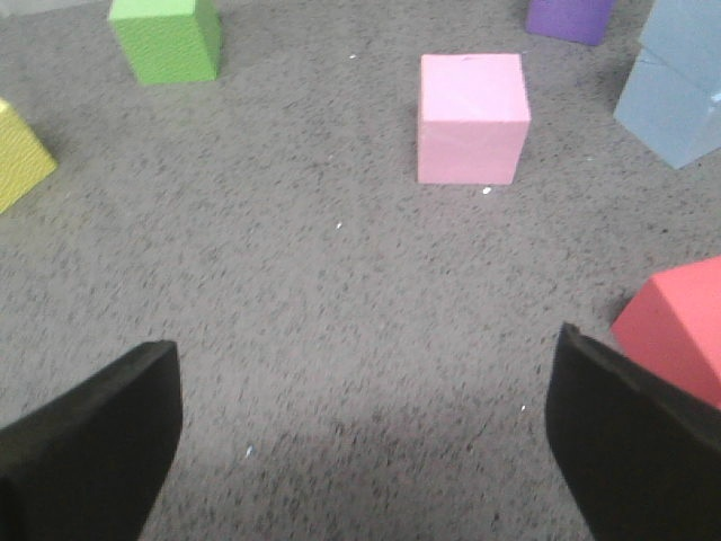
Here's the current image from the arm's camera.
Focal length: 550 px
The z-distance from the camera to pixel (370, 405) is 29.3 cm.
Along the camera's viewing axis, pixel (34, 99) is 43.9 cm out.
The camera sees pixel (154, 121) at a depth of 41.9 cm.
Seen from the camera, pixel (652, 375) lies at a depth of 8.4 cm.
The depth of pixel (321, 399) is 29.6 cm.
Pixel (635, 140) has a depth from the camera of 38.7 cm.
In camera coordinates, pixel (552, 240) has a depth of 34.5 cm.
